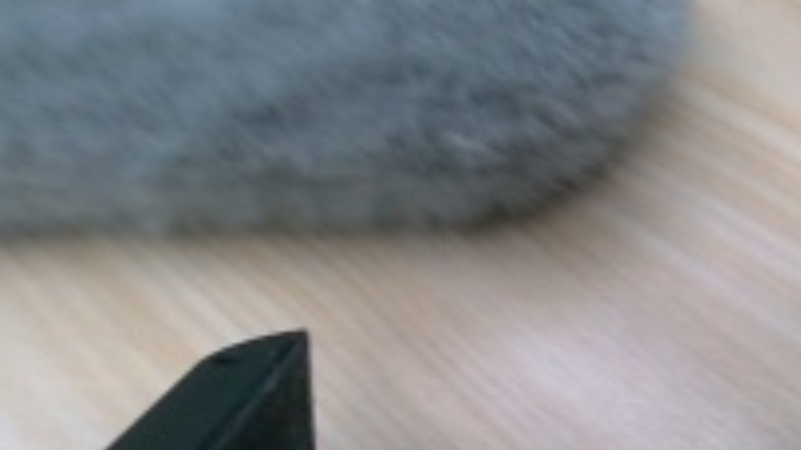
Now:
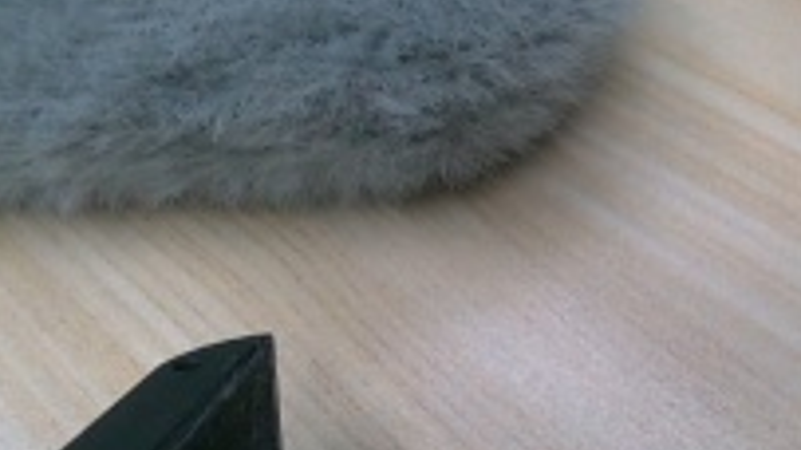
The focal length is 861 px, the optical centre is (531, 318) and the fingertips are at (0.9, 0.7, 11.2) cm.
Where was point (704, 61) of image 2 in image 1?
[746, 92]
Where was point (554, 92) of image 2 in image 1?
[610, 128]
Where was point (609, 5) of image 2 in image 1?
[663, 48]
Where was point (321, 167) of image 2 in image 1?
[392, 197]
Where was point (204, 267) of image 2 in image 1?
[278, 287]
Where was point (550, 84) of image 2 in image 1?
[606, 122]
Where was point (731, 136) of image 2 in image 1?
[773, 165]
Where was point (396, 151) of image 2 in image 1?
[464, 184]
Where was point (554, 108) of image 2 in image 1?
[608, 142]
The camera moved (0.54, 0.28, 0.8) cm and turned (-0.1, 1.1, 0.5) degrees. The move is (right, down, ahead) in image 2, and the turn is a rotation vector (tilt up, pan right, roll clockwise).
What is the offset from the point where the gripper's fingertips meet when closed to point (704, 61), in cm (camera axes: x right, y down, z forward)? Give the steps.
Match in image 1: (746, 92)
Lens distortion: small
Without the rotation = (746, 92) rotated by (0.1, -1.1, -0.5) degrees = (727, 90)
Parallax in y = 90 - 61 = 29 px
Pixels from centre = 90 - 318 = -228 px
Depth = (focal length * move down - pixels from centre * move ahead) / parallax = (861 * 0.28 - (-228) * 0.8) / 29 = (241.08 - (-182.4)) / 29 = 423.48 / 29 = 14.6 cm
Right of the camera = (x - centre x) * depth / focal length = (704 - 531) * 14.6 / 861 = 2.9 cm
Down from the camera = (y - centre y) * depth / focal length = (61 - 318) * 14.6 / 861 = -4.4 cm
From the fingertips = (right, down, depth) - fingertips = (2.9, -4.4, 14.6) - (0.9, 0.7, 11.2) = (2.0, -5.1, 3.4) cm
Would closing now pinch that exact spot? no
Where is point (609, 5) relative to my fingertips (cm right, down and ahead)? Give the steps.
Match in image 1: (663, 48)
Lens distortion: small
Without the rotation = (663, 48) rotated by (0.1, -1.1, -0.5) degrees = (644, 46)
Parallax in y = 46 - 5 = 41 px
Pixels from centre = 46 - 318 = -272 px
Depth = (focal length * move down - pixels from centre * move ahead) / parallax = (861 * 0.28 - (-272) * 0.8) / 41 = (241.08 - (-217.6)) / 41 = 458.68 / 41 = 11.2 cm
Right of the camera = (x - centre x) * depth / focal length = (609 - 531) * 11.2 / 861 = 1.0 cm
Down from the camera = (y - centre y) * depth / focal length = (5 - 318) * 11.2 / 861 = -4.1 cm
From the fingertips = (right, down, depth) - fingertips = (1.0, -4.1, 11.2) - (0.9, 0.7, 11.2) = (0.1, -4.8, 0.0) cm
Would closing now pinch that exact spot? no
